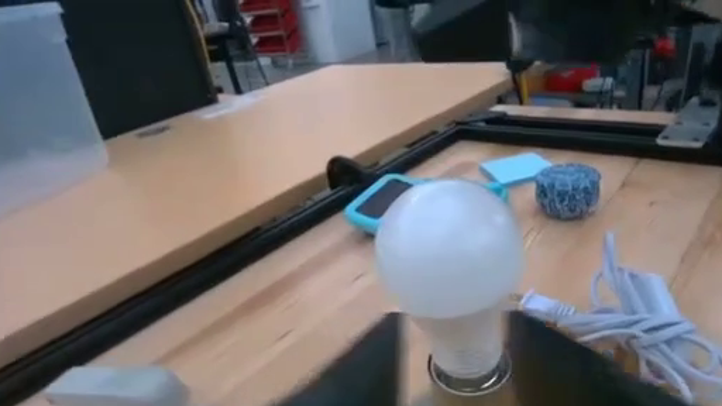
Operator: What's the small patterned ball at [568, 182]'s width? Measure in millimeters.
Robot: About 58mm.
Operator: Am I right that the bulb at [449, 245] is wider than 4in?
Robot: No.
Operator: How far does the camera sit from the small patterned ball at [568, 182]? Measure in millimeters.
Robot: About 440mm.
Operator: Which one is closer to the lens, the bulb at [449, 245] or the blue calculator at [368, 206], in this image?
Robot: The bulb.
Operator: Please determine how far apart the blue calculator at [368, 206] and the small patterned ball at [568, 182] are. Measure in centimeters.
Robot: About 20.6cm.
